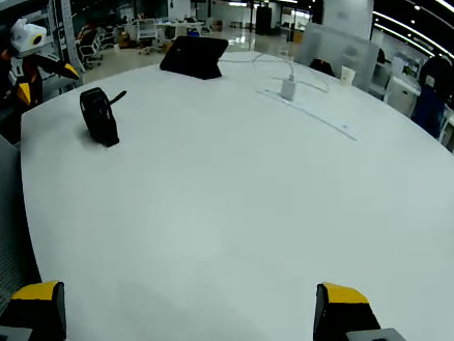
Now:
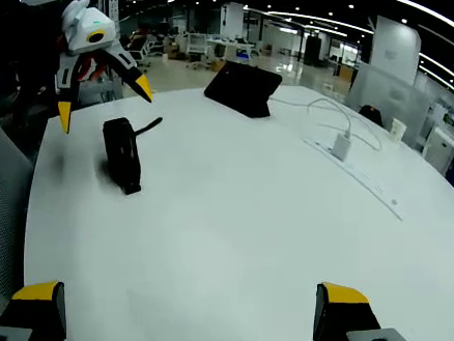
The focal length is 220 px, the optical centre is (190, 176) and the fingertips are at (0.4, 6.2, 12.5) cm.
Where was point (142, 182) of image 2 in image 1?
[120, 135]
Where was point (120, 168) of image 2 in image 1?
[99, 127]
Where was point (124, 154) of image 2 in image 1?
[102, 115]
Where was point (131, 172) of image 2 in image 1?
[108, 130]
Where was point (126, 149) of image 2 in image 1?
[103, 110]
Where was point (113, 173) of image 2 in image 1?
[93, 134]
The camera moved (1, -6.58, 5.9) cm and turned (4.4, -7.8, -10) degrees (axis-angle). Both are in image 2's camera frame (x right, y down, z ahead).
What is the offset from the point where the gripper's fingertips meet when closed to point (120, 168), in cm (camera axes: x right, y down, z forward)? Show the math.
In image 1: (99, 127)
Lens distortion: too large to triangulate
Depth ≈ 31.3 cm
Right of the camera ≈ -10.3 cm
Down from the camera ≈ -1.3 cm
Offset = (right, down, depth) − fingertips = (-10.3, -1.3, 31.3) − (0.4, 6.2, 12.5) = (-10.7, -7.5, 18.8) cm
Between the fingers? no
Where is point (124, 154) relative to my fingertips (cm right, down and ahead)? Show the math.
In image 1: (102, 115)
Lens distortion: too large to triangulate
Depth ≈ 30.9 cm
Right of the camera ≈ -9.6 cm
Down from the camera ≈ -3.2 cm
Offset = (right, down, depth) − fingertips = (-9.6, -3.2, 30.9) − (0.4, 6.2, 12.5) = (-10.0, -9.4, 18.4) cm
Between the fingers? no
